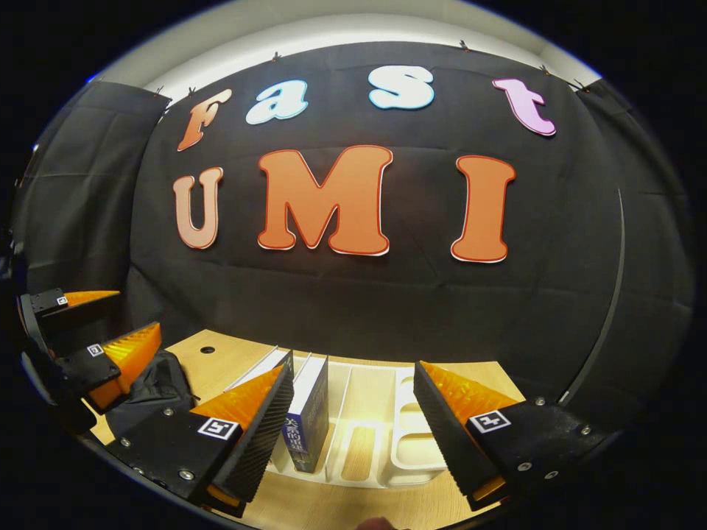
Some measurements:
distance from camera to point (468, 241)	49.8 centimeters
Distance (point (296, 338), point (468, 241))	58.9 centimeters
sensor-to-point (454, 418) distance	7.4 centimeters
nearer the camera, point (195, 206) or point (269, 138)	Point (269, 138)
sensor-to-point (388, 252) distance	55.4 centimeters
